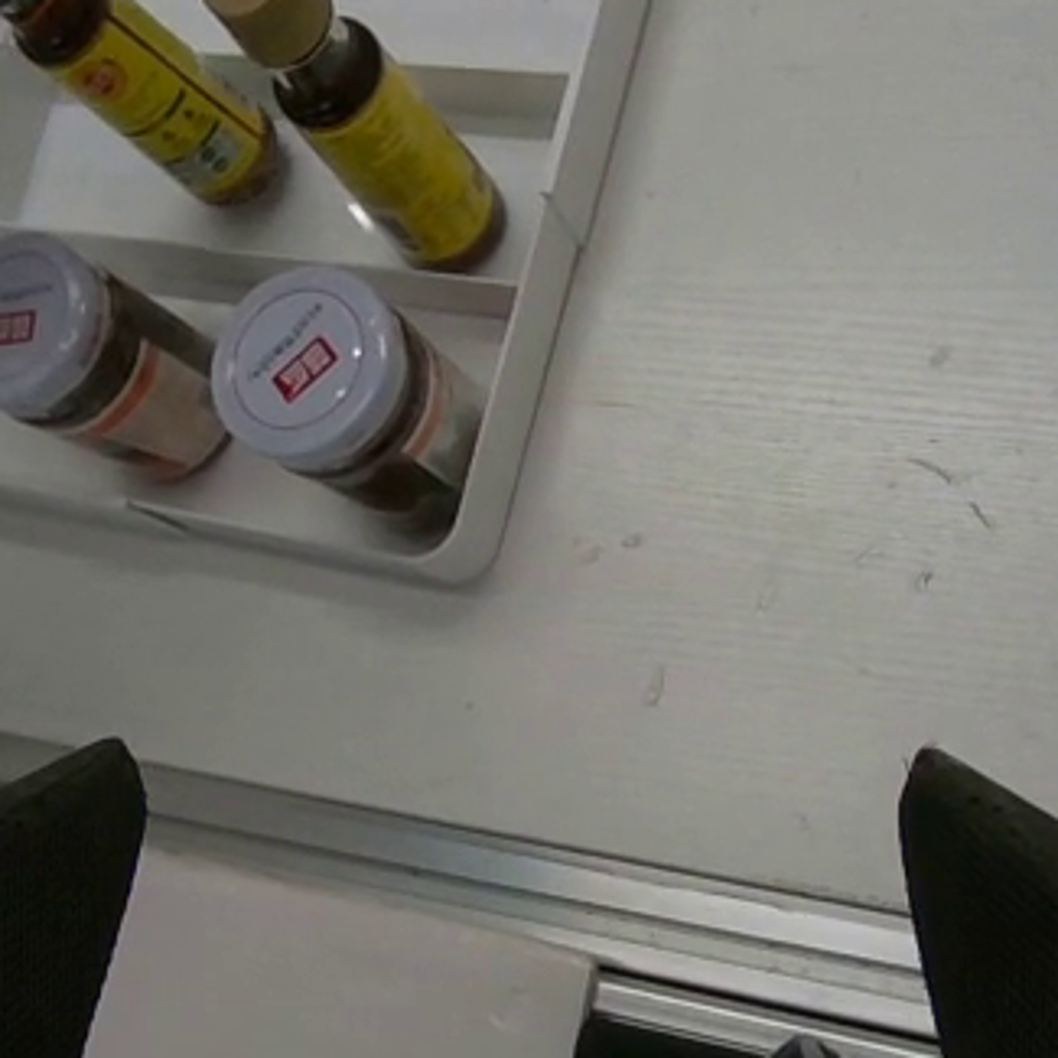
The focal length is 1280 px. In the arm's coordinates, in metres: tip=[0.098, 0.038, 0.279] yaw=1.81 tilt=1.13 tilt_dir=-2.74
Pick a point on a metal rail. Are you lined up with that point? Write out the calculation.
Metal rail: pixel (831, 926)
Spot straight below the gripper: (833, 860)
Offset right in the picture ≈ -0.002 m
Offset up in the picture ≈ -0.020 m
Picture right, in the arm's axes = (cos(yaw), sin(yaw)) = (cos(1.81), sin(1.81)) = (-0.237, 0.972)
Picture up, in the arm's axes = (-sin(yaw), cos(yaw)) = (-0.972, -0.237)
Move = offset right · picture right + offset up · picture up = -0.002 · (-0.237, 0.972) + (-0.020) · (-0.972, -0.237) = (0.020, 0.003) m
Target = tip + move = (0.098, 0.038) + (0.020, 0.003) = (0.118, 0.041) m
Length of the move = √(0.020² + 0.003²) = 0.02022 m
Lined up (within 0.02 m)? 0.02022 ≥ 0.02, so no
